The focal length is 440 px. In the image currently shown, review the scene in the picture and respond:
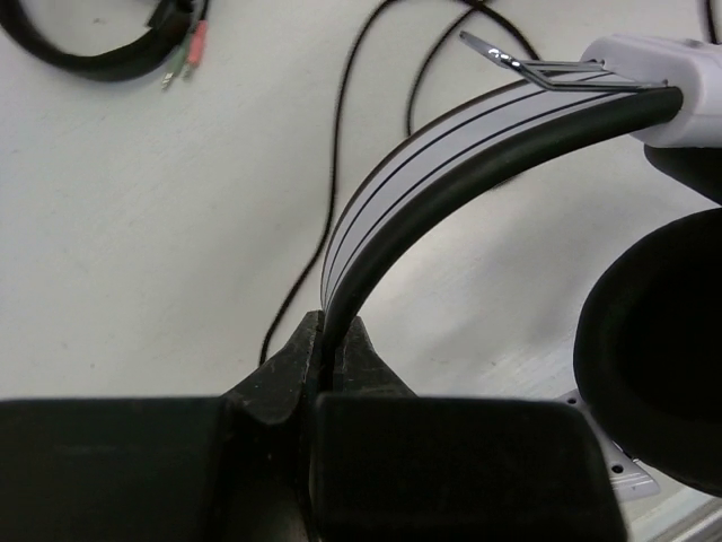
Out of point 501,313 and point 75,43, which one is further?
point 75,43

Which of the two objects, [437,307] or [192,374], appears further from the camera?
[192,374]

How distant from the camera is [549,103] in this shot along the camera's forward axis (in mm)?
94

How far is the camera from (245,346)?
32.8 centimetres

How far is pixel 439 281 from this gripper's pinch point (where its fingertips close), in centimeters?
17.1

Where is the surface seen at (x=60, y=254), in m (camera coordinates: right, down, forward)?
(-0.234, -0.017, 0.351)

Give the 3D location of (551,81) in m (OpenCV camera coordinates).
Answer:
(0.045, -0.043, 0.099)

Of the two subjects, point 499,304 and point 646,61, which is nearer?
point 646,61

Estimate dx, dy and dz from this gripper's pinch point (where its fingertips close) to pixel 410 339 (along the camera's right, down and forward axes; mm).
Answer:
(46, 28, 161)

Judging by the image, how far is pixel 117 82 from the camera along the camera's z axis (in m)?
0.343

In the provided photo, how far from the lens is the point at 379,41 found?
1.027 feet

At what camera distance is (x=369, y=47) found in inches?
12.37

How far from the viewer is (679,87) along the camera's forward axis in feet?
0.285

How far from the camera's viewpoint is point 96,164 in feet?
1.135

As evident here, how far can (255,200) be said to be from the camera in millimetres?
327

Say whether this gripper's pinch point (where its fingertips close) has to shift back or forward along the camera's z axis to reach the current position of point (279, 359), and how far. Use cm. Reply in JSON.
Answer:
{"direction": "back", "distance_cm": 4.9}

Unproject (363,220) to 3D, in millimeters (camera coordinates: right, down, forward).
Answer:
(3, -14, 112)

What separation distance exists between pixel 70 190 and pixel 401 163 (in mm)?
337

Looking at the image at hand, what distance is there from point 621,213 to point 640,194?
17 mm

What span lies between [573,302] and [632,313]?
0.425ft

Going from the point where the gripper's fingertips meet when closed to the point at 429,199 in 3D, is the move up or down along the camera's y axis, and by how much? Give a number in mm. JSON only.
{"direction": "up", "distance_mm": 33}

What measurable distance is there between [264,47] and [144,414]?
1.136ft

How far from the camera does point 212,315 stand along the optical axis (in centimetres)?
33.2

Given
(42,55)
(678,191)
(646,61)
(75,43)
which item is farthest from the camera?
(75,43)

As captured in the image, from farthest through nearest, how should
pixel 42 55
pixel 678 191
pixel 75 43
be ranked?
pixel 75 43 > pixel 42 55 > pixel 678 191

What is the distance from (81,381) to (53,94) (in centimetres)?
23.0

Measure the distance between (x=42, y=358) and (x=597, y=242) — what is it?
427 millimetres
